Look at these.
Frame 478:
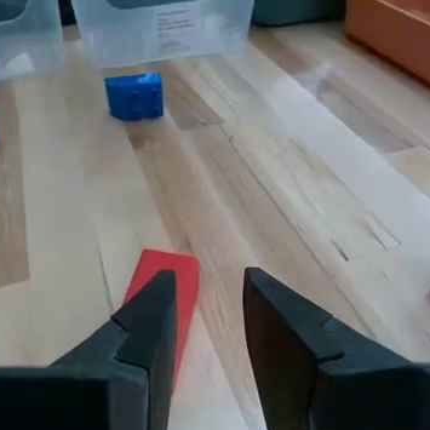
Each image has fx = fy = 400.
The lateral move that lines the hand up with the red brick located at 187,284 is 0.2 centimeters left.
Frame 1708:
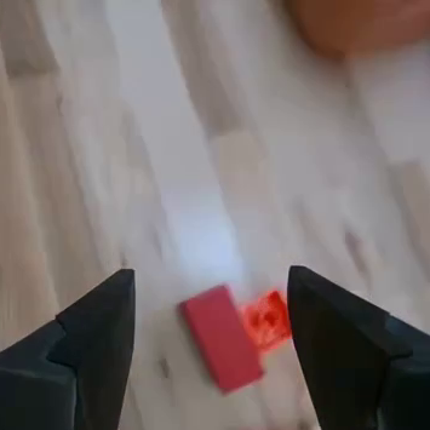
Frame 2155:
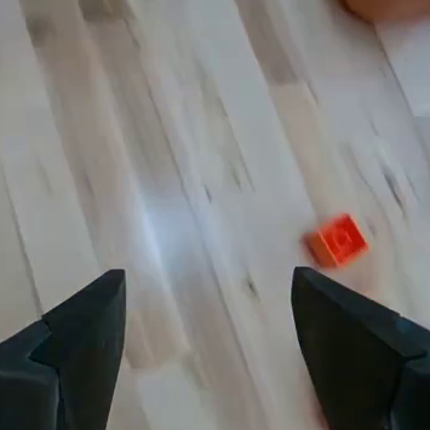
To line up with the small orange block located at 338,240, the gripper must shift right.
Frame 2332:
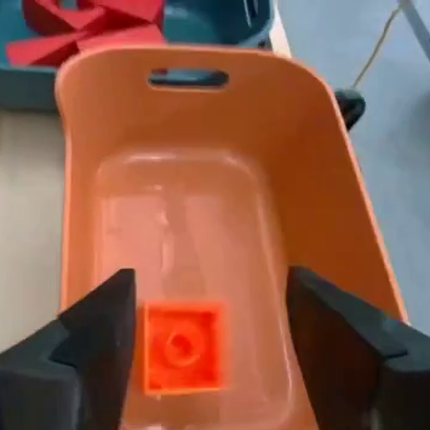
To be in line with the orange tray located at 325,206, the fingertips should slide 7.1 centimeters right.
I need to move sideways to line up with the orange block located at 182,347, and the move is 0.5 centimeters left.
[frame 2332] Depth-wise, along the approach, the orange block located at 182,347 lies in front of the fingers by 5.5 centimeters.
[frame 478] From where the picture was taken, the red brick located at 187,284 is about 19.0 centimeters away.
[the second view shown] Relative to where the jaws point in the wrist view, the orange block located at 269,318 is 8.9 centimeters down.
